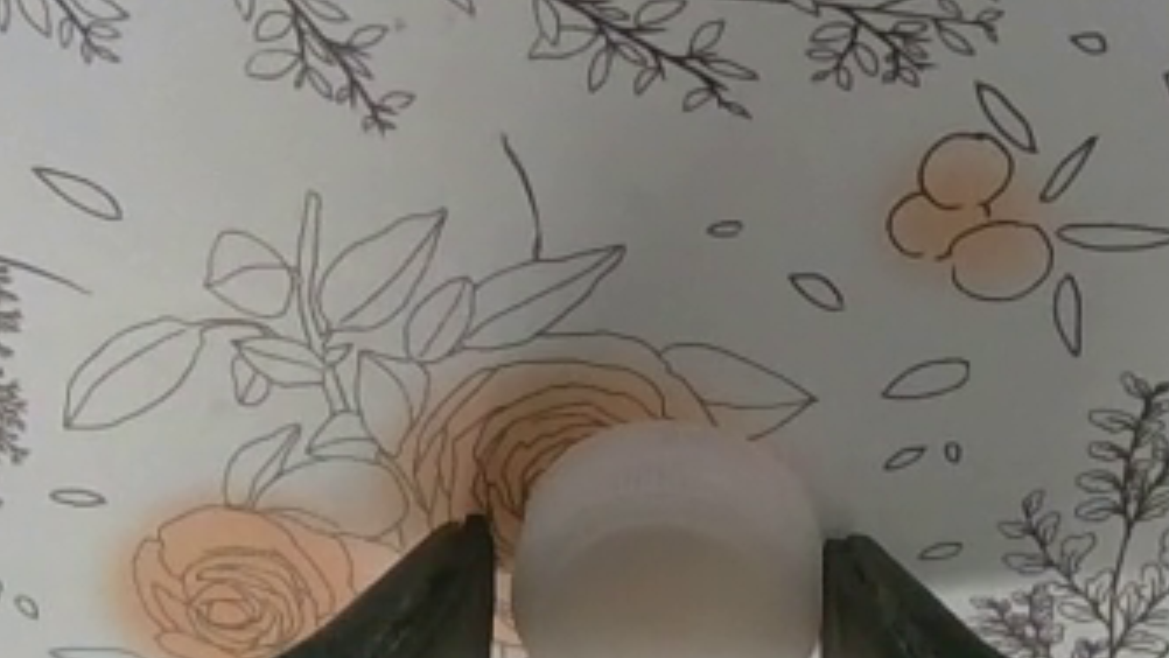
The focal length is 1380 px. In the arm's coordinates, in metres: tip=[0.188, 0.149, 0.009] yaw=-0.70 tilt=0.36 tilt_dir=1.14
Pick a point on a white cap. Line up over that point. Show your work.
White cap: pixel (663, 572)
Going straight down, the gripper lands at: (652, 560)
Offset right in the image ≈ 0.003 m
Offset up in the image ≈ 0.006 m
Image right, in the arm's axes = (cos(yaw), sin(yaw)) = (cos(-0.70), sin(-0.70)) = (0.765, -0.644)
Image up, in the arm's axes = (-sin(yaw), cos(yaw)) = (0.644, 0.765)
Move = offset right × image right + offset up × image up = 0.003 × (0.765, -0.644) + 0.006 × (0.644, 0.765) = (0.006, 0.003) m
Target = tip + move = (0.188, 0.149) + (0.006, 0.003) = (0.194, 0.152) m
Distance to move = √(0.006² + 0.003²) = 0.007 m
Lined up before the move (within 0.02 m)? 0.007 < 0.02, so yes
